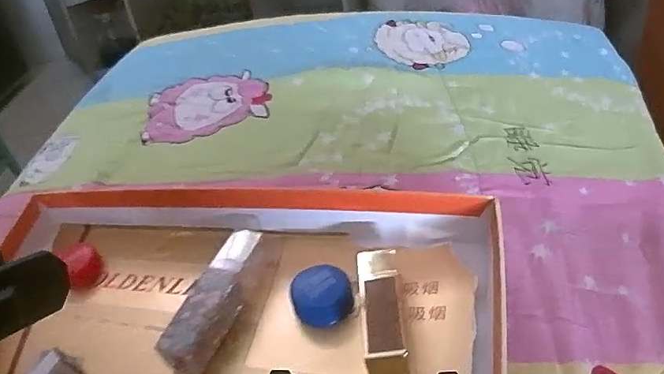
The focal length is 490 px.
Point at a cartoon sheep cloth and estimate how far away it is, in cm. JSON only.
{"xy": [378, 114], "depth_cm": 34.0}
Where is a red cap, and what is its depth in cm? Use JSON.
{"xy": [80, 265], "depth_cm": 25.5}
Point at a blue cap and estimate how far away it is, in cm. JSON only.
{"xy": [322, 297], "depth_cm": 22.2}
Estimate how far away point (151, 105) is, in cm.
39.4
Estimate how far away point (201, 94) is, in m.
0.393
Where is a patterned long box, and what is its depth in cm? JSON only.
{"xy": [216, 307], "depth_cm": 21.6}
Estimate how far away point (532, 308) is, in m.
0.227
